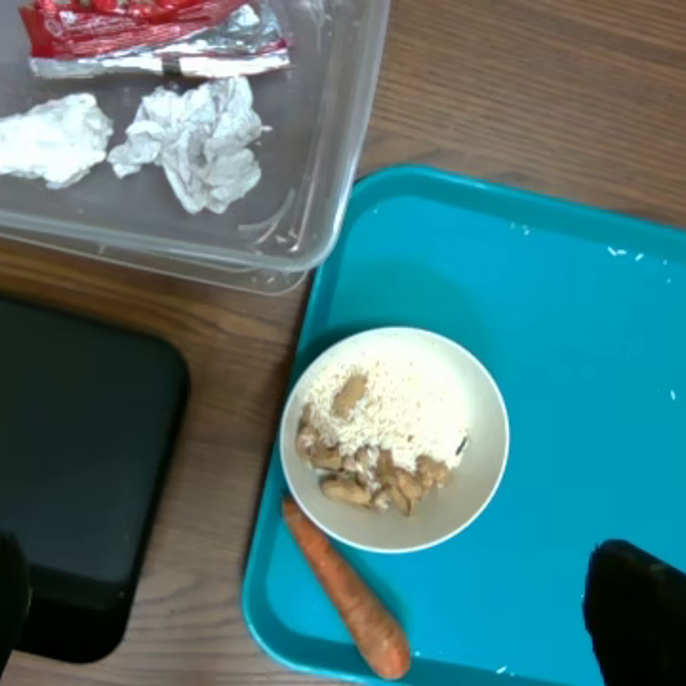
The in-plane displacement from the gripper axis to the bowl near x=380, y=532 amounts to 3.9 cm right and 16.8 cm down.
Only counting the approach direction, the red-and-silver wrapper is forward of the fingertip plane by 27.2 cm.
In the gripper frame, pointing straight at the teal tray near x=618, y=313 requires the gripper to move down.
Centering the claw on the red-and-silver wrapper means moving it 5.3 cm left and 7.4 cm up.
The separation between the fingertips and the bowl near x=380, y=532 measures 25.5 cm.
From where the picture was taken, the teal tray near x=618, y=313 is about 36.8 cm away.
